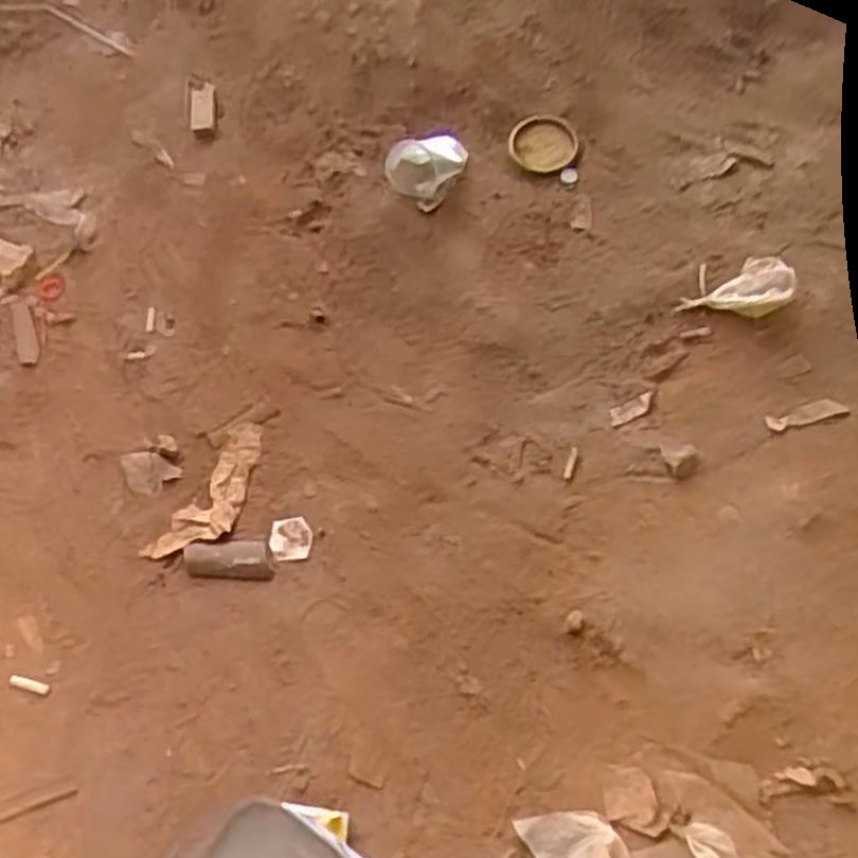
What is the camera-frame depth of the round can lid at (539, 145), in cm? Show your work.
Edge pixels: (507, 145), (579, 145)
Real size across the line of sight ≈ 10.7 cm
Size in the image = 579 − 507 = 72 px
Focal length ≈ 840 px
Depth = focal length × real size ÷ size in the image = 840 × 10.7 ÷ 72 = 124.8 cm
